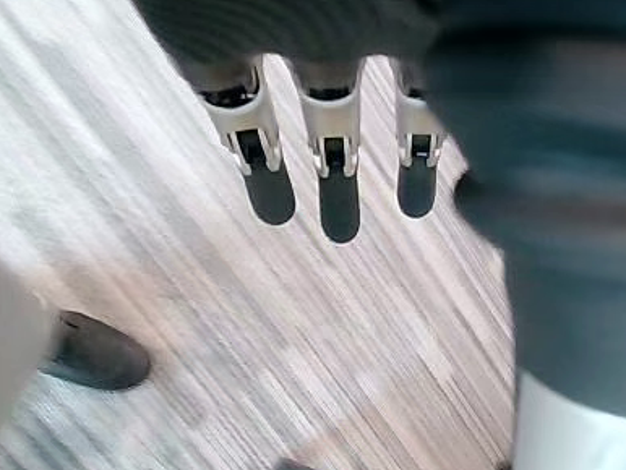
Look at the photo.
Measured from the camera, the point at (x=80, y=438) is 0.516 m away.
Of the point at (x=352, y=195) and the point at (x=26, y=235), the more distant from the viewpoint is the point at (x=26, y=235).
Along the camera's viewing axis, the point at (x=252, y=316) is 0.617 m out.
